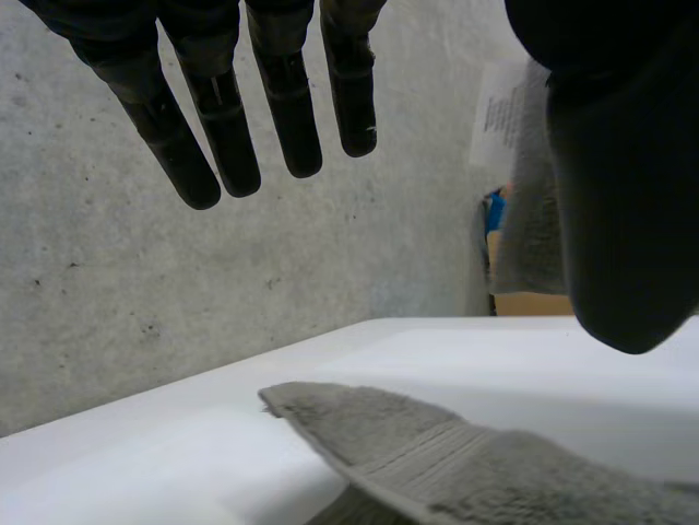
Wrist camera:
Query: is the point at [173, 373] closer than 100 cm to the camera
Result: Yes
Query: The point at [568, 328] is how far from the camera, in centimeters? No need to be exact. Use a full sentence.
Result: The camera is separated from the point at [568, 328] by 53 cm.
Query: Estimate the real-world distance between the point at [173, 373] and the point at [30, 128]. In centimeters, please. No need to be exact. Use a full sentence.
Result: The point at [173, 373] and the point at [30, 128] sit about 33 cm from each other.
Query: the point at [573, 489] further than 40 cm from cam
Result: No
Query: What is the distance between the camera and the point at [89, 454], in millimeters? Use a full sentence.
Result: The camera is separated from the point at [89, 454] by 351 mm.
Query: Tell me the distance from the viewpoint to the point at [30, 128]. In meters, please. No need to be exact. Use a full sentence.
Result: The z-distance from the camera to the point at [30, 128] is 0.47 m.
